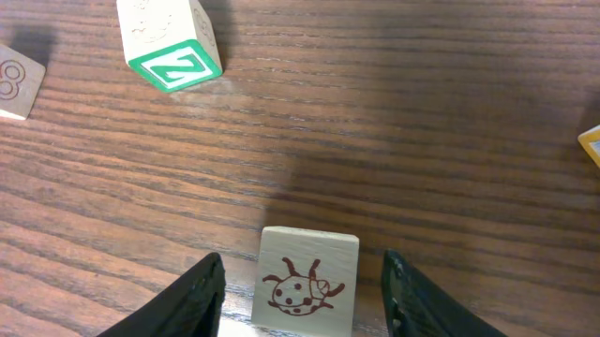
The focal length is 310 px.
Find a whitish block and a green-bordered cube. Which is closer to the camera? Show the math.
Whitish block: pixel (305, 290), depth ≈ 9.0 cm
Green-bordered cube: pixel (170, 45), depth ≈ 11.4 cm
Compare the depths: 9.0 < 11.4
Closer to the camera: whitish block
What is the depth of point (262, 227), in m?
0.128
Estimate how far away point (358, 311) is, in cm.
11.7
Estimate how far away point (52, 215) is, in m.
0.142
